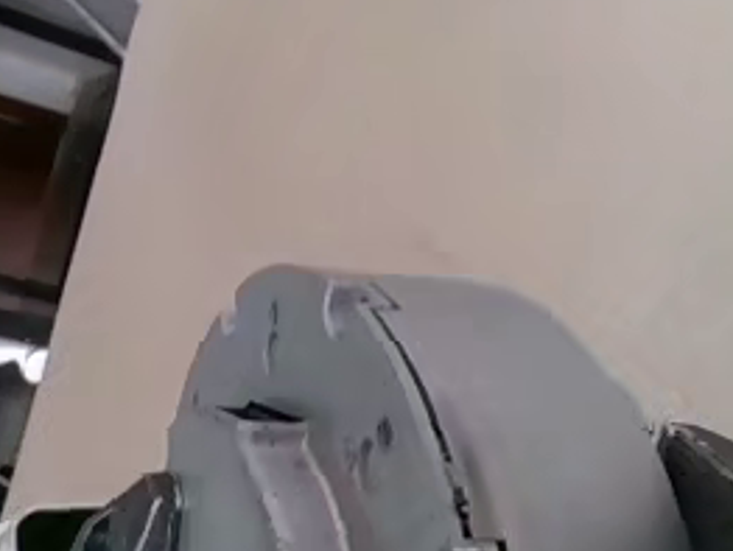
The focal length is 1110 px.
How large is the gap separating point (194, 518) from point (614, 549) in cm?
5.0

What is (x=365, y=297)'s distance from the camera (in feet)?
0.343

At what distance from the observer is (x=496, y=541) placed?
84 mm

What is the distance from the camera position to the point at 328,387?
0.342 ft

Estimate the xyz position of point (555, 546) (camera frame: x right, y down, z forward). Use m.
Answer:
(0.014, 0.021, 0.087)

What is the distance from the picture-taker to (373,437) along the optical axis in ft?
0.312

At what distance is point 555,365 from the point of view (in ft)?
0.336

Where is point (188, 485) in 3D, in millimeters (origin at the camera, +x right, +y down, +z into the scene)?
(-20, 24, 125)

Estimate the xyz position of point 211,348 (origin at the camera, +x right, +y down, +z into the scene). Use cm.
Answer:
(-1.9, 0.9, 13.1)

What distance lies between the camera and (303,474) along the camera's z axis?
0.336ft

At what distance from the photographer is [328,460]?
0.101 m

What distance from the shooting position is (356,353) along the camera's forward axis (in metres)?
0.101

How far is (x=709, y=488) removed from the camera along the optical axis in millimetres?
95
